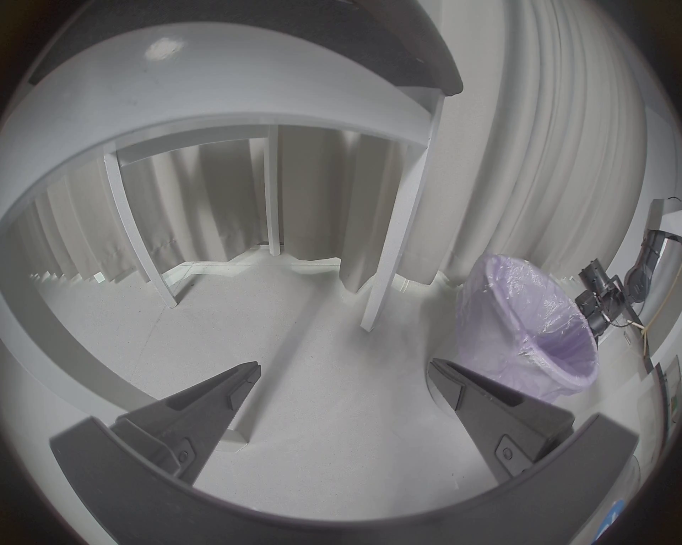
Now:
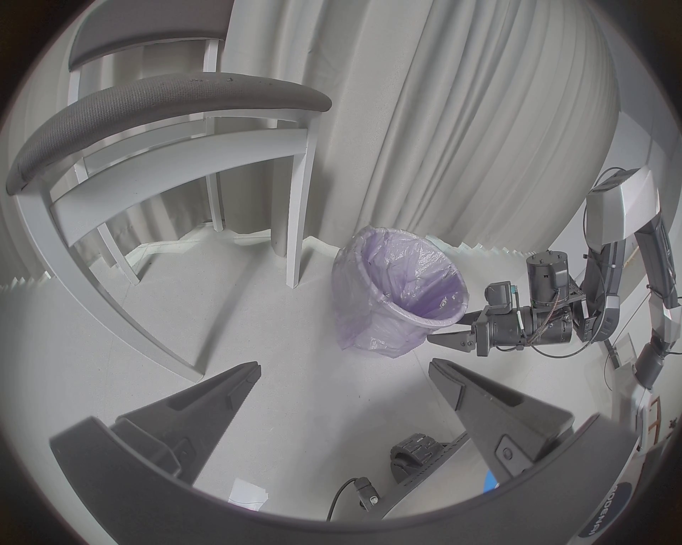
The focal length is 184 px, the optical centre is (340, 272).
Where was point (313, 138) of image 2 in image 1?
[435, 129]
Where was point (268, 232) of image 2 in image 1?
[335, 260]
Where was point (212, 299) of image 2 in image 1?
[265, 339]
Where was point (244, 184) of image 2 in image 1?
[313, 200]
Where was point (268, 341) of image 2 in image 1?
[339, 404]
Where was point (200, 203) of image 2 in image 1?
[256, 222]
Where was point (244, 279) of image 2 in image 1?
[307, 315]
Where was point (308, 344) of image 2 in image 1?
[392, 409]
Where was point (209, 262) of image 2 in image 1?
[262, 291]
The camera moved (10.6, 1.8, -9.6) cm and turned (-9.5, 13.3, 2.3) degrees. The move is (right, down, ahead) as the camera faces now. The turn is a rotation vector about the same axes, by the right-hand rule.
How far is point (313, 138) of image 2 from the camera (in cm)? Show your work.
Same point in image 1: (435, 129)
Lens distortion: too large to triangulate
Depth by eye ≈ 24.7 cm
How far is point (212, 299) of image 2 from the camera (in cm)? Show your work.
Same point in image 1: (265, 339)
Lens distortion: too large to triangulate
Depth by eye ≈ 42.1 cm
